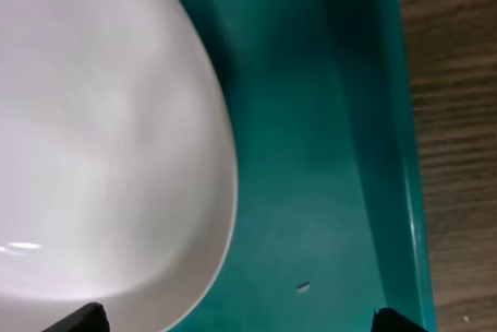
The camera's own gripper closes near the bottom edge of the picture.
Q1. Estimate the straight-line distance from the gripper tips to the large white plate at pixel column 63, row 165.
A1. The large white plate at pixel column 63, row 165 is located 8.4 cm from the end effector's fingertips.

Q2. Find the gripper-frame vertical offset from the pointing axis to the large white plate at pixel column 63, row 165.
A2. The TCP, moving up or down in the tool frame to center on the large white plate at pixel column 63, row 165, needs to go 2.6 cm up.

